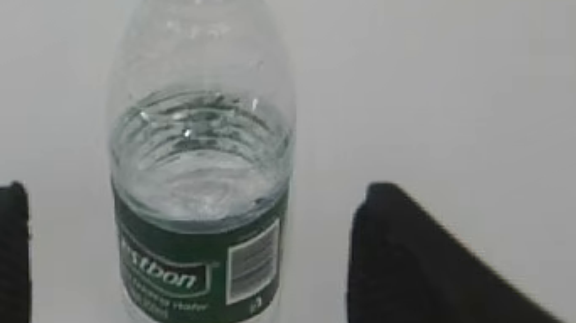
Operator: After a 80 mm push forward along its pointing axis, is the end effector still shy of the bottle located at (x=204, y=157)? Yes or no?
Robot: yes
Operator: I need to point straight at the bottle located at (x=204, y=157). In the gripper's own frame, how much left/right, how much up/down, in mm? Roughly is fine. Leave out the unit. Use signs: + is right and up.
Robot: 7, -52
